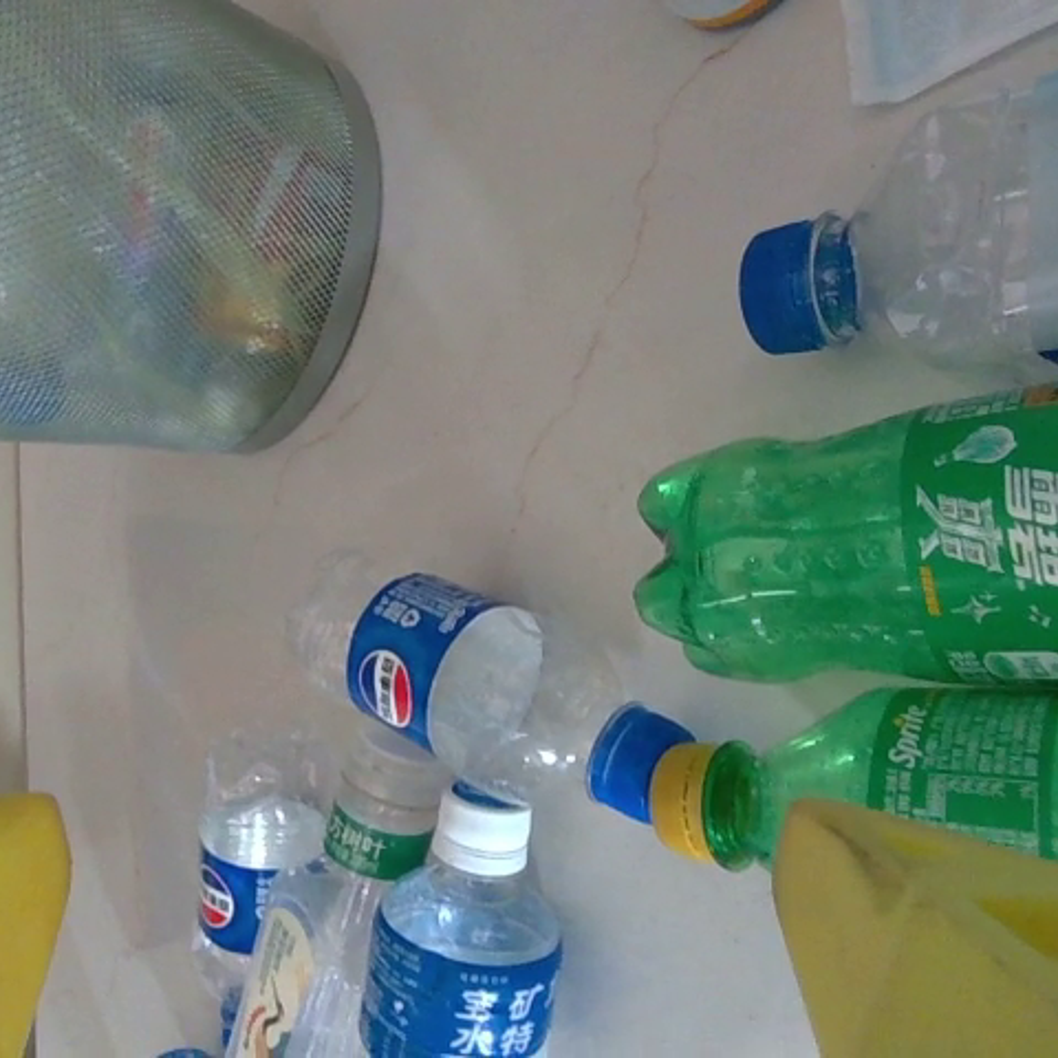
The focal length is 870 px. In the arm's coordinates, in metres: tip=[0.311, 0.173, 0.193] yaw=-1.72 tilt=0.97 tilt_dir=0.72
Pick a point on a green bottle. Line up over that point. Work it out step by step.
Green bottle: pixel (935, 541)
Going straight down, the gripper lands at: (878, 732)
Gap right in the picture ≈ 0.015 m
Gap up in the picture ≈ 0.039 m
Picture right, in the arm's axes = (cos(yaw), sin(yaw)) = (cos(-1.72), sin(-1.72)) = (-0.149, -0.989)
Picture up, in the arm's axes = (-sin(yaw), cos(yaw)) = (0.989, -0.149)
Move = gap right × picture right + gap up × picture up = 0.015 × (-0.149, -0.989) + 0.039 × (0.989, -0.149) = (0.036, -0.021) m
New position = tip + move = (0.311, 0.173) + (0.036, -0.021) = (0.347, 0.152) m
Length of the move = √(0.036² + (-0.021)²) = 0.042 m
Lined up to begin with (within 0.02 m)? 0.042 ≥ 0.02, so no
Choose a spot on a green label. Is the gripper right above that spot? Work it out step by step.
Green label: pixel (959, 761)
Going straight down, the gripper lands at: (878, 732)
Gap right in the picture ≈ 0.016 m
Gap up in the picture ≈ -0.004 m
Picture right, in the arm's axes = (cos(yaw), sin(yaw)) = (cos(-1.72), sin(-1.72)) = (-0.149, -0.989)
Picture up, in the arm's axes = (-sin(yaw), cos(yaw)) = (0.989, -0.149)
Move = gap right × picture right + gap up × picture up = 0.016 × (-0.149, -0.989) + (-0.004) × (0.989, -0.149) = (-0.006, -0.015) m
New position = tip + move = (0.311, 0.173) + (-0.006, -0.015) = (0.305, 0.158) m
Length of the move = √((-0.006)² + (-0.015)²) = 0.016 m
Lined up (within 0.02 m)? 0.016 < 0.02, so yes
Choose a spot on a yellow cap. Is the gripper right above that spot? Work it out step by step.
Yellow cap: pixel (675, 783)
Going straight down, the gripper lands at: (878, 732)
Gap right in the picture ≈ -0.054 m
Gap up in the picture ≈ -0.019 m
Picture right, in the arm's axes = (cos(yaw), sin(yaw)) = (cos(-1.72), sin(-1.72)) = (-0.149, -0.989)
Picture up, in the arm's axes = (-sin(yaw), cos(yaw)) = (0.989, -0.149)
Move = gap right × picture right + gap up × picture up = -0.054 × (-0.149, -0.989) + (-0.019) × (0.989, -0.149) = (-0.011, 0.056) m
New position = tip + move = (0.311, 0.173) + (-0.011, 0.056) = (0.300, 0.229) m
Length of the move = √((-0.011)² + 0.056²) = 0.057 m
Lined up (within 0.02 m)? 0.057 ≥ 0.02, so no
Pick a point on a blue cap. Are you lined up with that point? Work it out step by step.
Blue cap: pixel (638, 737)
Going straight down, the gripper lands at: (878, 732)
Gap right in the picture ≈ -0.070 m
Gap up in the picture ≈ -0.011 m
Picture right, in the arm's axes = (cos(yaw), sin(yaw)) = (cos(-1.72), sin(-1.72)) = (-0.149, -0.989)
Picture up, in the arm's axes = (-sin(yaw), cos(yaw)) = (0.989, -0.149)
Move = gap right × picture right + gap up × picture up = -0.070 × (-0.149, -0.989) + (-0.011) × (0.989, -0.149) = (0.000, 0.071) m
New position = tip + move = (0.311, 0.173) + (0.000, 0.071) = (0.311, 0.244) m
Length of the move = √(0.000² + 0.071²) = 0.071 m
Lined up (within 0.02 m)? 0.071 ≥ 0.02, so no
